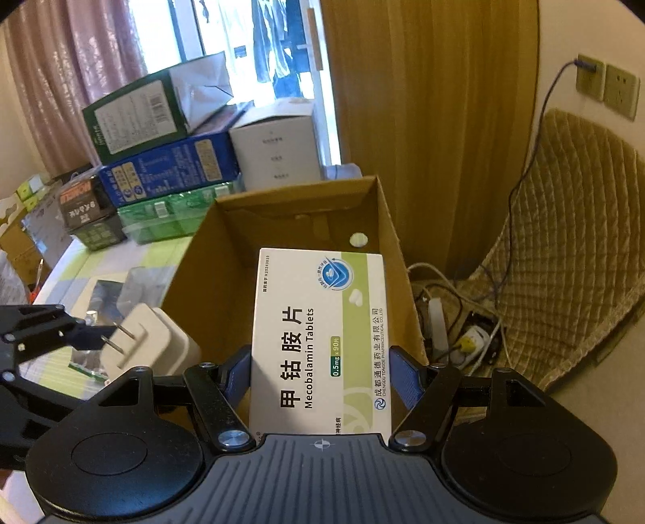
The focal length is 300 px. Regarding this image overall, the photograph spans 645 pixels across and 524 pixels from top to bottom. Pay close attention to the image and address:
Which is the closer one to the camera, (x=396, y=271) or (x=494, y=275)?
(x=396, y=271)

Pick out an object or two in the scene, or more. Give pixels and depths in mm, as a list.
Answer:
- Mecobalamin tablet box (318, 338): 132 mm

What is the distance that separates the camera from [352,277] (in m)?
0.145

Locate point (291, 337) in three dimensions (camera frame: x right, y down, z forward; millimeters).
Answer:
(-13, 26, 131)

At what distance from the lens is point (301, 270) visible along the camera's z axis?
14.4 centimetres

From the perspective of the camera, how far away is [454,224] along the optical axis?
0.758 meters

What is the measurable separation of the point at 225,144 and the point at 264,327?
0.374m

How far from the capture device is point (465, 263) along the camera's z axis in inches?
34.14

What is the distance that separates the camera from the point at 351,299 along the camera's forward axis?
14.0cm

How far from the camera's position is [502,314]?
0.675 m

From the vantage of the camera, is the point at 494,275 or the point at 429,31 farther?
the point at 494,275

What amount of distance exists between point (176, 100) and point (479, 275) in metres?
0.821

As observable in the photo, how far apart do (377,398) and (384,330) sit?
0.032 meters

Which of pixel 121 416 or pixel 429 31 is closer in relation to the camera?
pixel 121 416

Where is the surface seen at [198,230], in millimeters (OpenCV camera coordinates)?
(-136, -54, 312)

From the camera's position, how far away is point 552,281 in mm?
485

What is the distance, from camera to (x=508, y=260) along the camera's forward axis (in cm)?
64.4

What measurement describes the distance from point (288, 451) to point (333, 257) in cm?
10.5
